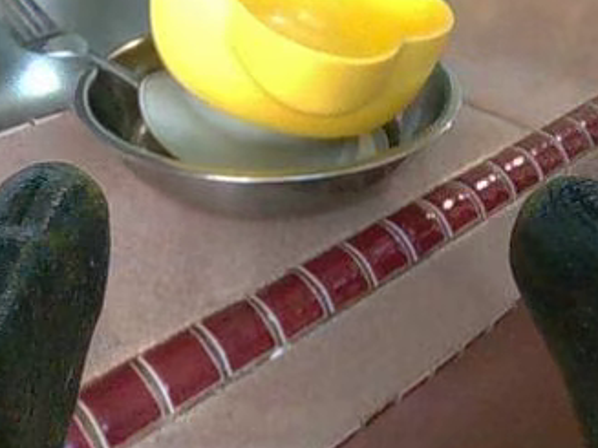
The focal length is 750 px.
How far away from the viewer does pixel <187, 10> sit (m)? 0.242
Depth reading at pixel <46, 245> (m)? 0.081
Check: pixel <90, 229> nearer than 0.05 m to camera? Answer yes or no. No.
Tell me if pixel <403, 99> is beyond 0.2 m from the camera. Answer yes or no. Yes.
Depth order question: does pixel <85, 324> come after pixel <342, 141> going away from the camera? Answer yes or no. No.
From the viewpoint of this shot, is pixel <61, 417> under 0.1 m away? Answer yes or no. Yes.
